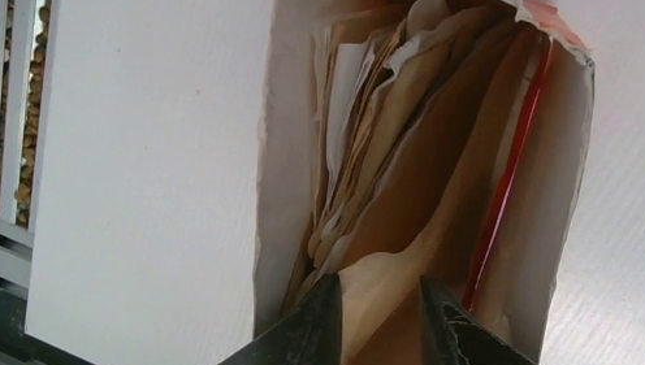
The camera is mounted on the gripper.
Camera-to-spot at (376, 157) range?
About 14.1 cm.

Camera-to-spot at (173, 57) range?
About 25.2 cm.

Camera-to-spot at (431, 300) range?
About 11.7 cm.

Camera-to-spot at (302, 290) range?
About 13.6 cm.

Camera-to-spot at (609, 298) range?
About 22.8 cm.

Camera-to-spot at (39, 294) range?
About 32.1 cm.

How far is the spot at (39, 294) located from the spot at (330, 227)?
About 24.7 cm.

